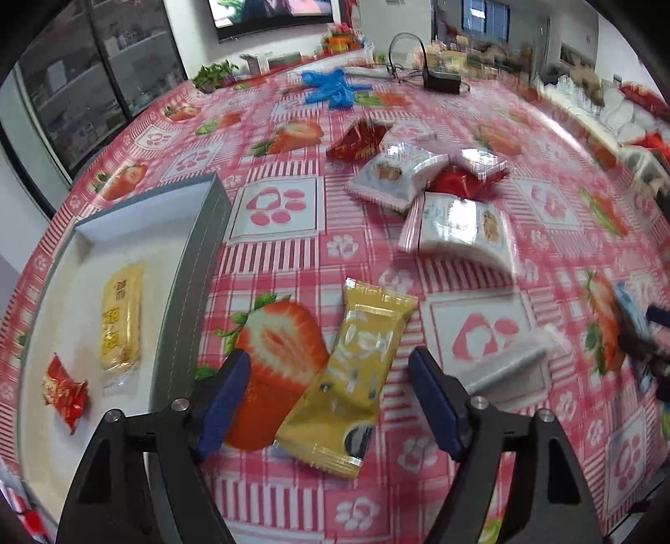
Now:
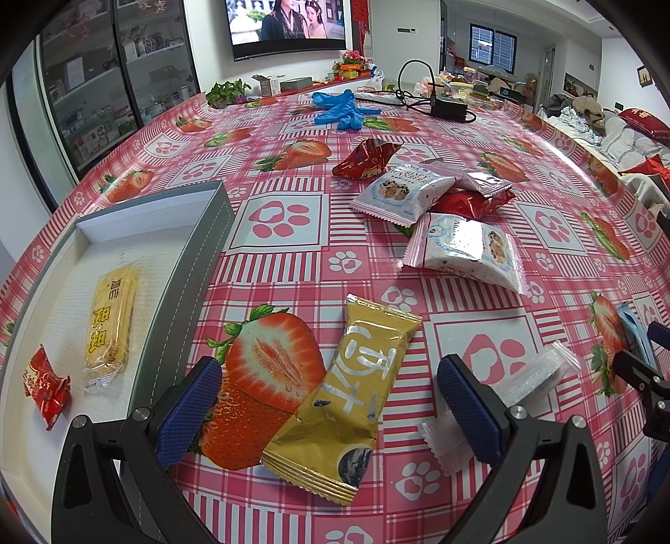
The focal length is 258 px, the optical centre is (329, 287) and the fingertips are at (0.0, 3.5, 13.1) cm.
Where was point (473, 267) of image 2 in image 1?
[467, 249]
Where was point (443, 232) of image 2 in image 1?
[437, 213]
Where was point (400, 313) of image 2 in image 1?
[397, 294]
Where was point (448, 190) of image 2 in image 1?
[441, 169]
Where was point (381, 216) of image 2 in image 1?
[376, 198]
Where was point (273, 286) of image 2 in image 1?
[274, 274]
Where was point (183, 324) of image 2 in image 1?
[191, 318]
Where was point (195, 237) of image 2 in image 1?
[198, 232]
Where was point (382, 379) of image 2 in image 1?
[381, 360]
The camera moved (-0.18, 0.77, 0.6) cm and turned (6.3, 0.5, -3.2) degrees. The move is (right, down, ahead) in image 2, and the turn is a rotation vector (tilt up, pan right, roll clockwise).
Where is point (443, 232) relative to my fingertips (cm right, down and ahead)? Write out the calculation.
In image 1: (437, 213)
Lens distortion: too large to triangulate
Depth by eye ≈ 14.4 cm
Right of the camera ≈ 7.0 cm
Down from the camera ≈ -3.3 cm
Offset = (right, down, depth) - fingertips = (7.0, -3.3, 14.4) - (0.0, 3.5, 13.1) = (7.0, -6.8, 1.3) cm
Would the fingertips close on that exact spot? no
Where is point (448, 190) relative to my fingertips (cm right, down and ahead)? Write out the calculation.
In image 1: (441, 169)
Lens distortion: too large to triangulate
Depth by eye ≈ 17.4 cm
Right of the camera ≈ 9.2 cm
Down from the camera ≈ -7.5 cm
Offset = (right, down, depth) - fingertips = (9.2, -7.5, 17.4) - (0.0, 3.5, 13.1) = (9.2, -11.0, 4.3) cm
Would the fingertips close on that exact spot? no
